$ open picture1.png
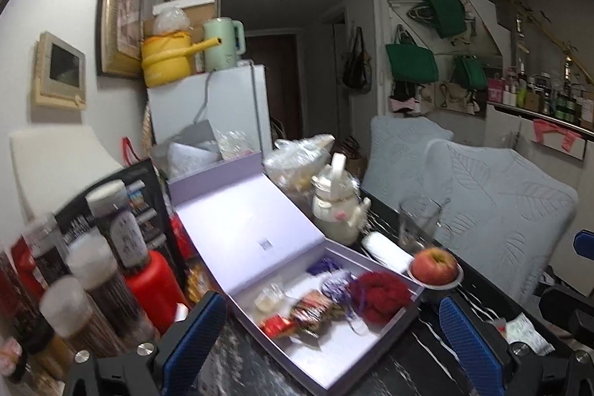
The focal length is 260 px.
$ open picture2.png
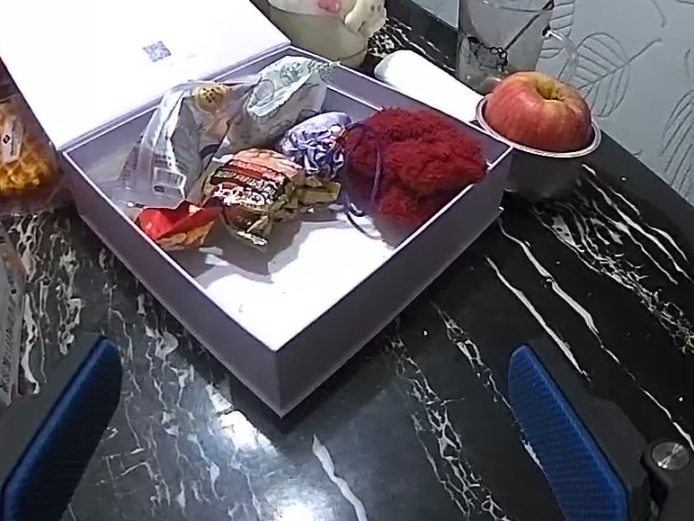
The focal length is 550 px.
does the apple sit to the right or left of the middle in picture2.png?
right
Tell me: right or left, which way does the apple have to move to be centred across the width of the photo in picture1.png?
left
